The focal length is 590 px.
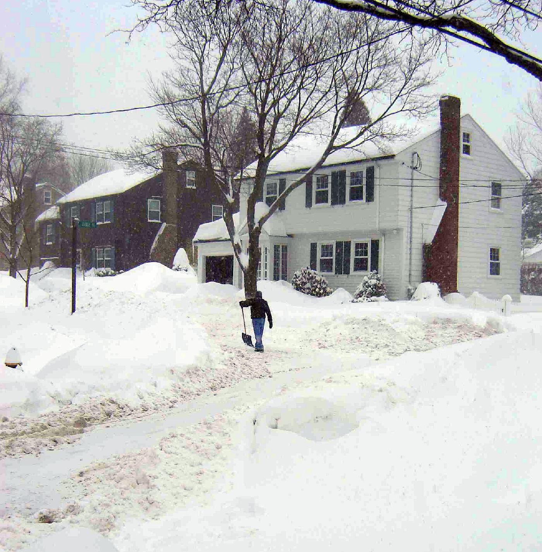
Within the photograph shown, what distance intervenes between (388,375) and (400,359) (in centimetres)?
102

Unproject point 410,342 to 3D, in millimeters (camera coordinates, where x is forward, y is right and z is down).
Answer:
(15164, 3606, 1735)

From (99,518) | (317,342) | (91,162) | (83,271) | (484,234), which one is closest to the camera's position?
(99,518)

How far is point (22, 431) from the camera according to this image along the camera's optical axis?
711cm

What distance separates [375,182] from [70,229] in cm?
3073

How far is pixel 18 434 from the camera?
7016 millimetres

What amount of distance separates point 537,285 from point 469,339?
3679 cm

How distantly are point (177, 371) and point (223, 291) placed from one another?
15960mm

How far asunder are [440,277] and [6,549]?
2297cm

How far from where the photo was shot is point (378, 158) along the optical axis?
24375mm

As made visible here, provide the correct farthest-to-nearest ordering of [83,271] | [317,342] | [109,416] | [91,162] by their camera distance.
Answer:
[91,162] → [83,271] → [317,342] → [109,416]

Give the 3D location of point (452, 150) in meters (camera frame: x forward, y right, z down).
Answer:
(26.03, 8.07, -5.60)

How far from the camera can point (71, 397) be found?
8500mm

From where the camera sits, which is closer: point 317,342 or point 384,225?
point 317,342

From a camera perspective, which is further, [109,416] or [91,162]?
[91,162]

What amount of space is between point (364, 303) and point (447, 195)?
24.5 feet

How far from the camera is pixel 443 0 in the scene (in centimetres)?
714

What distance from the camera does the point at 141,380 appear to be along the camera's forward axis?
948 centimetres

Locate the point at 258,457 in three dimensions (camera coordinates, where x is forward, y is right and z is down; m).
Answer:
(6.00, -0.13, 1.86)

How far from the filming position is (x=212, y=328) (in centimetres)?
1817

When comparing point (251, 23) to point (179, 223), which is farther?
point (179, 223)

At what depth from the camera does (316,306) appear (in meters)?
23.0

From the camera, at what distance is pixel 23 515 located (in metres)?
4.77
